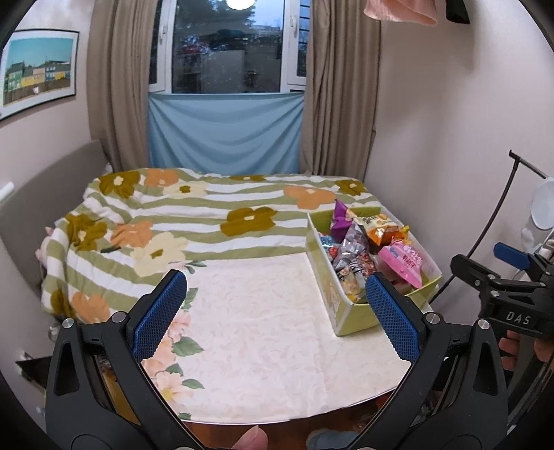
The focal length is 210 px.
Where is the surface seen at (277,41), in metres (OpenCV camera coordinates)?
(0.011, -1.250, 1.169)

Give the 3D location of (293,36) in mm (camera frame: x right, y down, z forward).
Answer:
(123, -1279, 1145)

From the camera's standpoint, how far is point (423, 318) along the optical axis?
69 mm

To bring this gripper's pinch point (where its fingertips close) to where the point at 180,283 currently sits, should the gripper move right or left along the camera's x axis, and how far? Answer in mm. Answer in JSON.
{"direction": "left", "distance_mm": 51}

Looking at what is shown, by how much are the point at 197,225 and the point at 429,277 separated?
1.013m

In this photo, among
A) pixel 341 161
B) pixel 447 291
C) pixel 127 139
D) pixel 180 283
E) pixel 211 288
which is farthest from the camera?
pixel 341 161

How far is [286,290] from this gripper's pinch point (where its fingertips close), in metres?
0.422

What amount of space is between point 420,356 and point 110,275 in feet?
3.384

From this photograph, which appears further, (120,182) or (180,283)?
(120,182)

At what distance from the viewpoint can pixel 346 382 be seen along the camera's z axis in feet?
1.003

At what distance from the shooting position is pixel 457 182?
0.735 metres

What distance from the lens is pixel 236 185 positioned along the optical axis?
136.9 cm

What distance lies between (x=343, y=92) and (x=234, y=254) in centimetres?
129.7

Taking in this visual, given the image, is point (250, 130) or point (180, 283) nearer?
point (180, 283)

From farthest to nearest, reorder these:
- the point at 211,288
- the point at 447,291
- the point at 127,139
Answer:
the point at 127,139 > the point at 447,291 > the point at 211,288

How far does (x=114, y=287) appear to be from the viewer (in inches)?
26.22

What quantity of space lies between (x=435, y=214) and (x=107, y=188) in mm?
1921

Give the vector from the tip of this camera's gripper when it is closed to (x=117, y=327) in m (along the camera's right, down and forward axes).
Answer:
(-0.063, 0.011, -0.072)

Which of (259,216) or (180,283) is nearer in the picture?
(180,283)

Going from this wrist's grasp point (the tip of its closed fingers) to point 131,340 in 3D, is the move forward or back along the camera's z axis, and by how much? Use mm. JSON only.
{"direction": "back", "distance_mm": 72}

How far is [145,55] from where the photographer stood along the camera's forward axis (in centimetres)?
92.7

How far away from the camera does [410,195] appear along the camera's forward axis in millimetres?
1098

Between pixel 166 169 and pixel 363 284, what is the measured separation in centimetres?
149.1

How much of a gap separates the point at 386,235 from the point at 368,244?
0.170 ft

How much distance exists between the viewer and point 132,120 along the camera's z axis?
43.47 inches

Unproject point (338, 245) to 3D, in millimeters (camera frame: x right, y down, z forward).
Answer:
(162, 80, 539)

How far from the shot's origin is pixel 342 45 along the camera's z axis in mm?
1064
